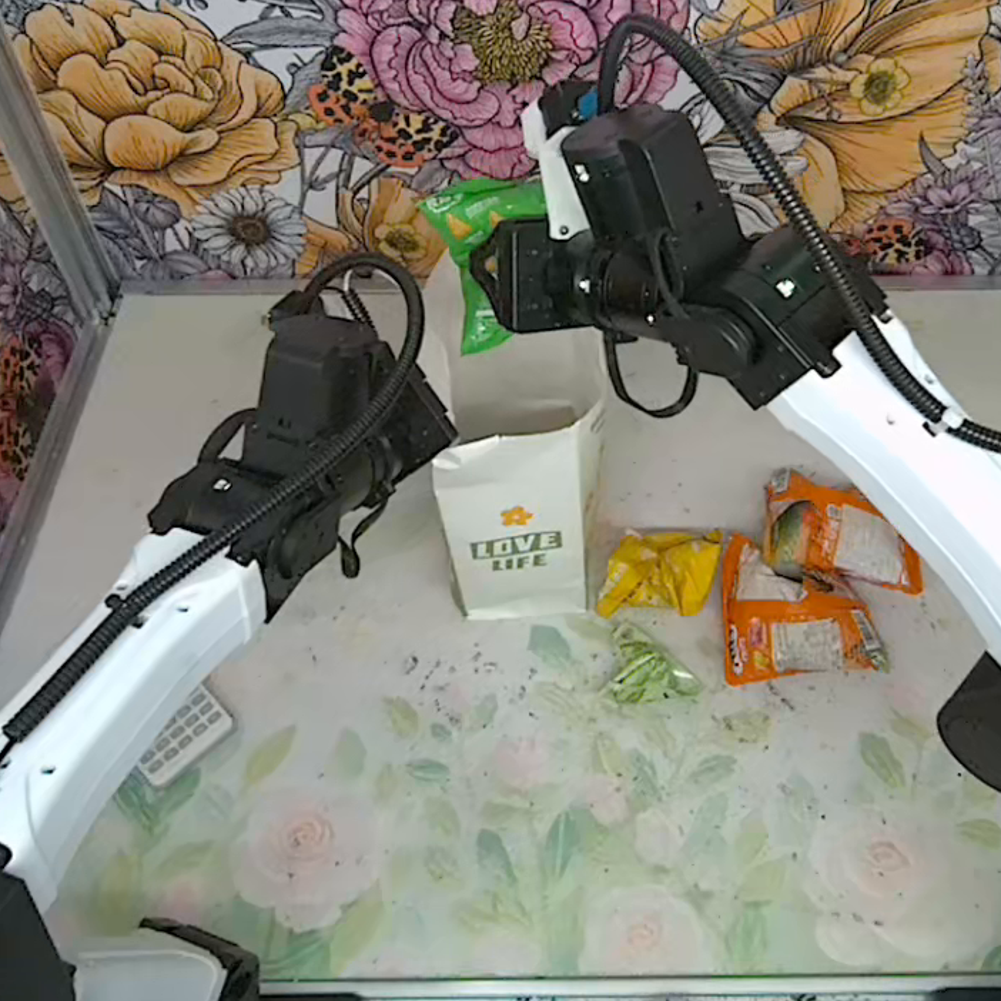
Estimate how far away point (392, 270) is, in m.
0.666
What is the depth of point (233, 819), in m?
0.860
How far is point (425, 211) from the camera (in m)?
0.709
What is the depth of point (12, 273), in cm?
110.6
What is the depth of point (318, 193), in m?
1.181
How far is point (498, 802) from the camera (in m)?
0.868
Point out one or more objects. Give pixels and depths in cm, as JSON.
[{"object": "yellow snack packet", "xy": [646, 571], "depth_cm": 89.5}, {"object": "white calculator", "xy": [204, 720], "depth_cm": 89.6}, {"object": "small green candy wrapper", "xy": [640, 670], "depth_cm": 89.3}]
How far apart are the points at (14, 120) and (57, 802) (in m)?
0.834
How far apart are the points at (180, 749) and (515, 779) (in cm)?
27.5
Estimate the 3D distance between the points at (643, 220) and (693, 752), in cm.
52.4
